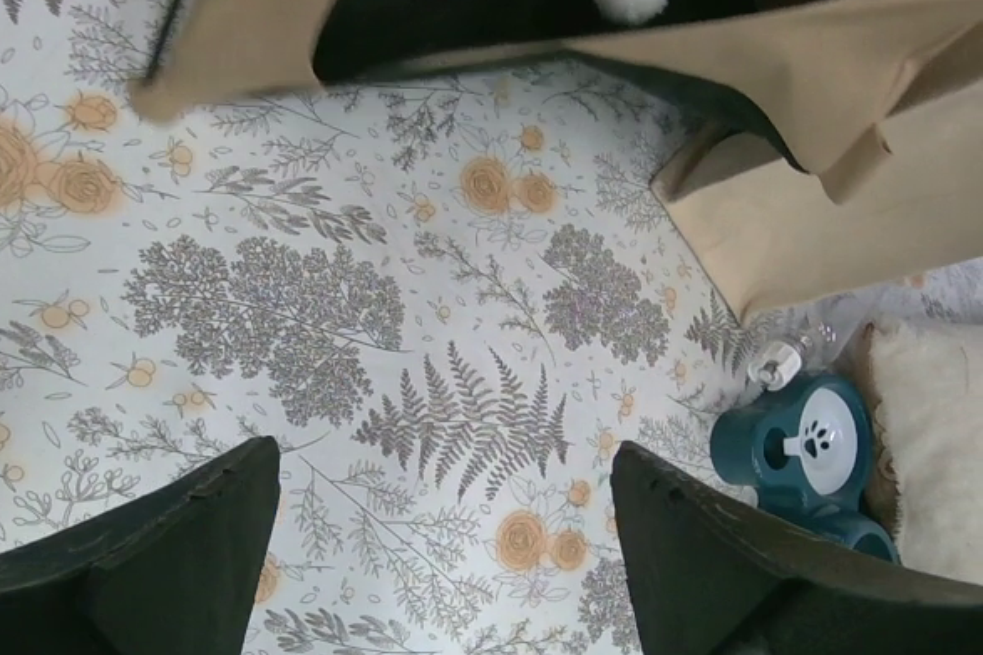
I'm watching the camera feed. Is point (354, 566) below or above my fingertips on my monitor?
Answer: Point (354, 566) appears below the fingertips in the picture.
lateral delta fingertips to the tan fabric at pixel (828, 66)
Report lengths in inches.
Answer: Looks like 7.2 in to the right.
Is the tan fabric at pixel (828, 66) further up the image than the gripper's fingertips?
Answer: Yes.
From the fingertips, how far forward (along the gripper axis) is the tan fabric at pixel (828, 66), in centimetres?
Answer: Roughly 23.0 cm.
